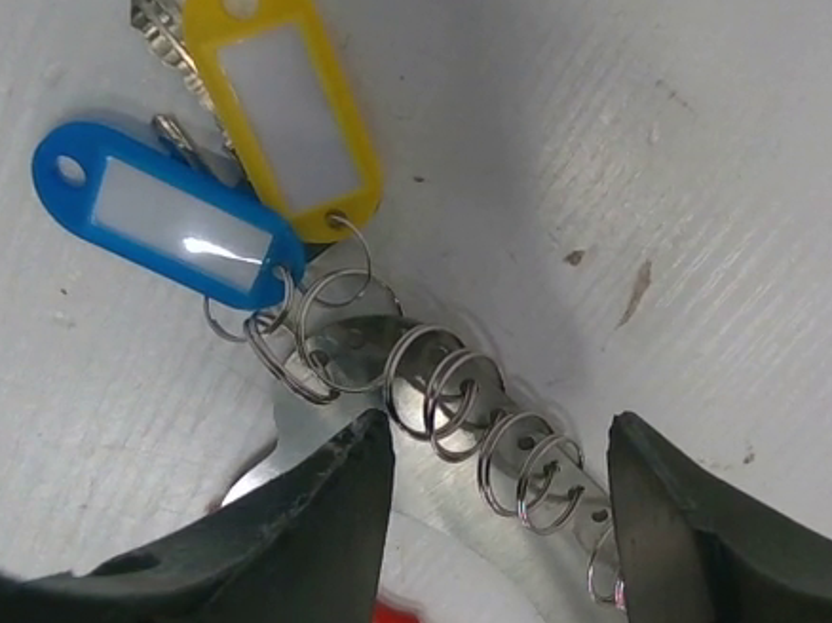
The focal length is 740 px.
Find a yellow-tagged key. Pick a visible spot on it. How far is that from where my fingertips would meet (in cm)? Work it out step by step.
Where the fingertips would meet: pixel (500, 427), depth ≈ 14.9 cm
Yellow-tagged key: pixel (259, 40), depth ≈ 12.5 cm
Forward = object depth - fingertip depth = 12.5 - 14.9 = -2.4 cm
Right of the fingertips ≈ -4.1 cm
Down from the fingertips ≈ -6.8 cm
Total distance = sqrt(forward^2 + right^2 + down^2) = sqrt((-2.4)^2 + (-4.1)^2 + (-6.8)^2) = 8.3 cm
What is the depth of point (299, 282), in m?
0.14
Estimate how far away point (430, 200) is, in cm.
14.2
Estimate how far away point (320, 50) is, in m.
0.13
